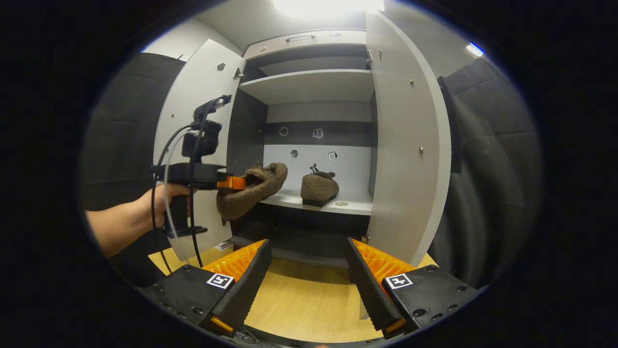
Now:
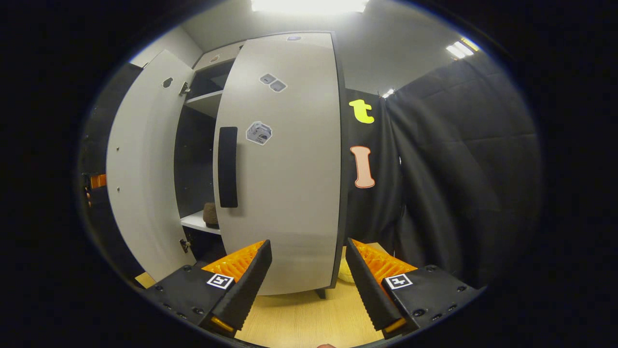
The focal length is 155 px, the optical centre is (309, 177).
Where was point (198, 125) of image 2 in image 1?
[249, 107]
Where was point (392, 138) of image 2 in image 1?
hidden
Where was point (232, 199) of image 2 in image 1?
moved
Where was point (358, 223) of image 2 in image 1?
hidden
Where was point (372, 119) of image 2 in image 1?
hidden
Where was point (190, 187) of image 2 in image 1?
[240, 162]
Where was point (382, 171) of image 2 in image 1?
hidden
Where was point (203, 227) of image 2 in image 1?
hidden
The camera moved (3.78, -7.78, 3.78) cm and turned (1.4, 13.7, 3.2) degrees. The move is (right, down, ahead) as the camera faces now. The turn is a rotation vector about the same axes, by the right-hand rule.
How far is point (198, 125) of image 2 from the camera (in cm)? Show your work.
Same point in image 1: (249, 107)
Lens distortion: too large to triangulate
Depth ≈ 46.8 cm
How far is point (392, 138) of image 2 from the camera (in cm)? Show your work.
Same point in image 1: hidden, so can't triangulate
Depth ≈ 108.0 cm
